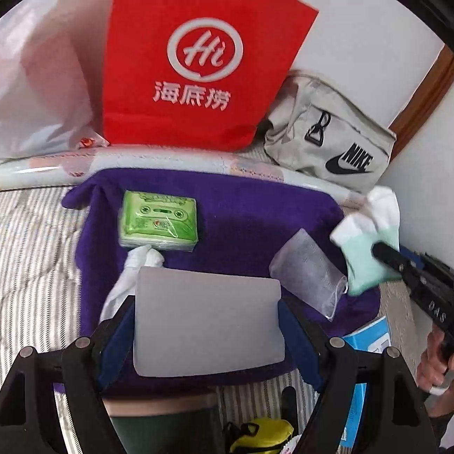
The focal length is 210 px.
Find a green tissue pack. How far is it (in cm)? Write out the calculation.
Pixel: (159, 220)
Opposite edges: (118, 218), (197, 224)
Span in pixels = √((197 - 118)² + (224 - 218)²) = 79 px
Real span ≈ 7.6 cm
Distance = focal length · real span / span in pixels = 210 · 7.6 / 79 = 20.2 cm
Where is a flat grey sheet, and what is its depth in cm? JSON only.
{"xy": [207, 323], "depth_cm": 9.9}
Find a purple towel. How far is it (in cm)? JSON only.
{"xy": [241, 216], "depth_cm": 26.0}
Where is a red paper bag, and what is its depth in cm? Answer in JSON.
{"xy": [202, 70], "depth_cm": 18.9}
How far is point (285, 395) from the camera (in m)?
0.176
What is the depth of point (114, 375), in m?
0.067
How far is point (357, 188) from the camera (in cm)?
35.7
